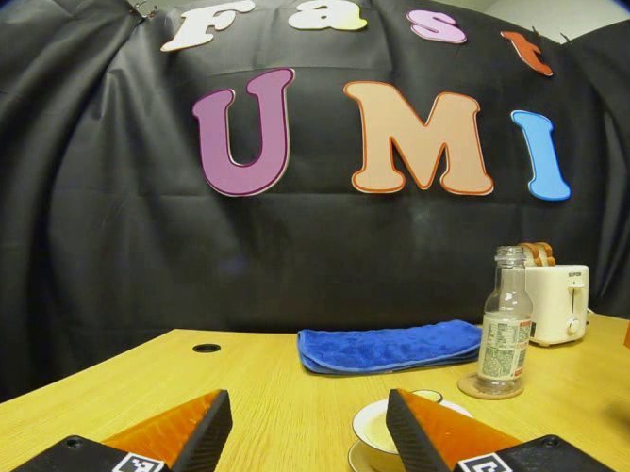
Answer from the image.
pixel (153, 277)/pixel (439, 426) farther from lens: Pixel (153, 277)
pixel (484, 390) depth value: 27.7 centimetres
pixel (154, 372) / pixel (326, 371) distance: 26.5 centimetres
